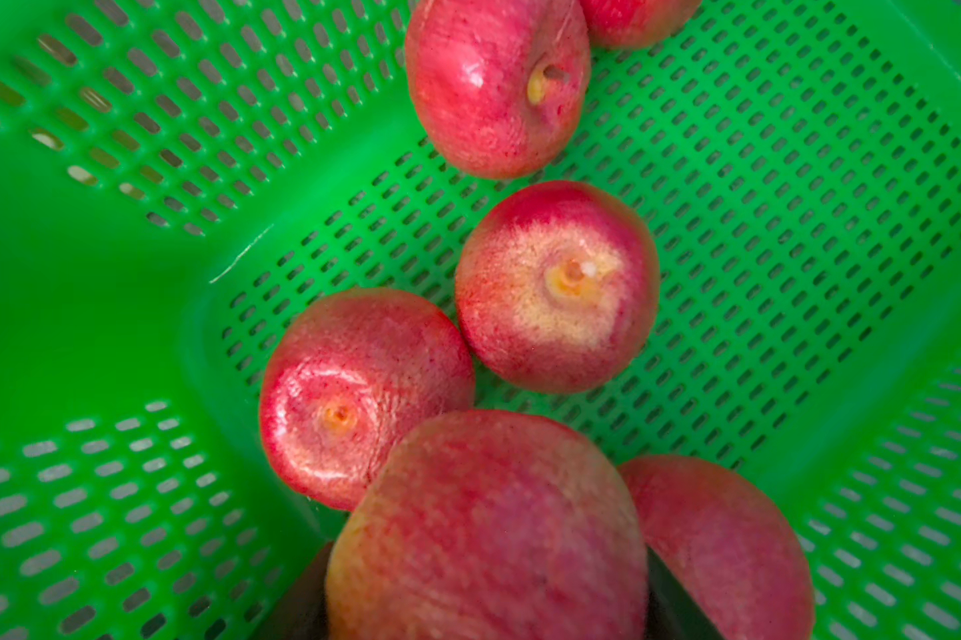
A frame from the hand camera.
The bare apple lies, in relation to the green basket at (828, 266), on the left side of it in the image.
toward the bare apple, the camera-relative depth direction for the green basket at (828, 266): closer
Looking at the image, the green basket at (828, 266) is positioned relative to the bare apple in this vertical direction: up.
